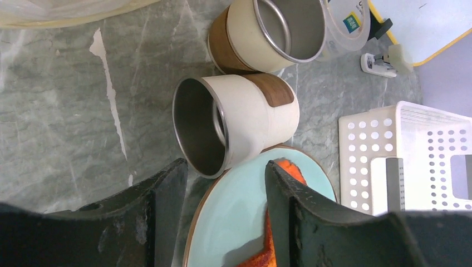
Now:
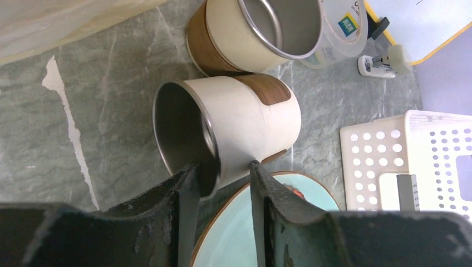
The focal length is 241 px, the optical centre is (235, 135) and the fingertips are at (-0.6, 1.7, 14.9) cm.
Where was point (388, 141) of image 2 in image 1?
[380, 129]
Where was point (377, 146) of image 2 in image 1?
[370, 133]
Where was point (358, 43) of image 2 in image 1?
[359, 38]
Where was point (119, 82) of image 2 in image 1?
[149, 54]
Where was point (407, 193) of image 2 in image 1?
[394, 174]
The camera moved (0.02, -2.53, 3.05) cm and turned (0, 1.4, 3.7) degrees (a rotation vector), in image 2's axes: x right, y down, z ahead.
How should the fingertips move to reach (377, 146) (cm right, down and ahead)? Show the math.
Match in image 1: (370, 133)
Lens distortion: small
Without the rotation = (370, 133) rotated by (0, -1.4, -3.7) degrees = (362, 125)
Shift in y = 125 - 146 = -21 px
Pixels from centre = 125 - 135 = -10 px
Depth = (focal length × move down - pixels from centre × move ahead) / shift = (241 × (-2.53) - (-10) × 3.05) / (-21) = (-609.73 - (-30.5)) / (-21) = -579.23 / (-21) = 27.6 cm
Right of the camera = (x - centre x) × depth / focal length = (377 - 235) × 27.6 / 241 = 16.3 cm
Down from the camera = (y - centre y) × depth / focal length = (146 - 135) × 27.6 / 241 = 1.3 cm
From the fingertips = (right, down, depth) - fingertips = (16.3, 1.3, 27.6) - (-0.6, 1.7, 14.9) = (16.9, -0.4, 12.7) cm
Between the fingers? no
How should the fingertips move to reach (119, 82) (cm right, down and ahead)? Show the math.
Match in image 1: (149, 54)
Lens distortion: small
Without the rotation = (149, 54) rotated by (0, -1.4, -3.7) degrees = (137, 59)
Shift in y = 59 - 82 = -23 px
Pixels from centre = 59 - 135 = -76 px
Depth = (focal length × move down - pixels from centre × move ahead) / shift = (241 × (-2.53) - (-76) × 3.05) / (-23) = (-609.73 - (-231.8)) / (-23) = -377.93 / (-23) = 16.4 cm
Right of the camera = (x - centre x) × depth / focal length = (119 - 235) × 16.4 / 241 = -7.9 cm
Down from the camera = (y - centre y) × depth / focal length = (82 - 135) × 16.4 / 241 = -3.6 cm
From the fingertips = (right, down, depth) - fingertips = (-7.9, -3.6, 16.4) - (-0.6, 1.7, 14.9) = (-7.3, -5.3, 1.5) cm
Between the fingers? no
